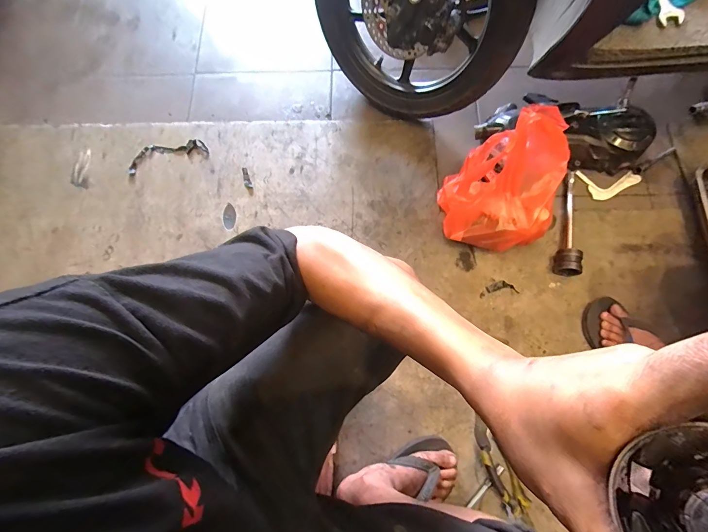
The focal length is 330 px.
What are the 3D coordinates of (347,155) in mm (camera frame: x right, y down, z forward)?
(-17, -289, 877)

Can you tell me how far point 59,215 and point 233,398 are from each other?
89.7 centimetres

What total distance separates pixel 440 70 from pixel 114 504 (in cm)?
110.5

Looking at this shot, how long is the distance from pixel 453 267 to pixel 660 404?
708 millimetres

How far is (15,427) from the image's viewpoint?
0.14m

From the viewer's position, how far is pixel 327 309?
297 mm

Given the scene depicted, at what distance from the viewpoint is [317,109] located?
2.975 ft

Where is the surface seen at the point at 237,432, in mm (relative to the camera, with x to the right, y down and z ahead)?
(-136, 194, 392)

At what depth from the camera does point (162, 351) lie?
0.672 ft

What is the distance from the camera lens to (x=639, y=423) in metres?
0.12

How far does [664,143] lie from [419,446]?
0.99 metres

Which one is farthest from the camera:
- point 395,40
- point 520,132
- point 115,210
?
point 115,210

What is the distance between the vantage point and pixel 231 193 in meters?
0.85

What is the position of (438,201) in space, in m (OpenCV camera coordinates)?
(0.209, -0.161, 0.830)

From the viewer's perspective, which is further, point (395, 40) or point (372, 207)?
point (372, 207)

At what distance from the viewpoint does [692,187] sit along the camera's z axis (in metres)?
0.84

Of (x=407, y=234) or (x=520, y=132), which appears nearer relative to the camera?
(x=520, y=132)

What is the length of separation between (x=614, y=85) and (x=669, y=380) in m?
1.04

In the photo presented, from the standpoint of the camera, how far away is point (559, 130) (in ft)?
2.11

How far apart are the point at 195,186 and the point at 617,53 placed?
0.97 meters

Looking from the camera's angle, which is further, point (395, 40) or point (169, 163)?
point (169, 163)

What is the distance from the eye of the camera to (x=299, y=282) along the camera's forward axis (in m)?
0.30

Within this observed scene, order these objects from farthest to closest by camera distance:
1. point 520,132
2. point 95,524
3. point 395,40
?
point 395,40 → point 520,132 → point 95,524
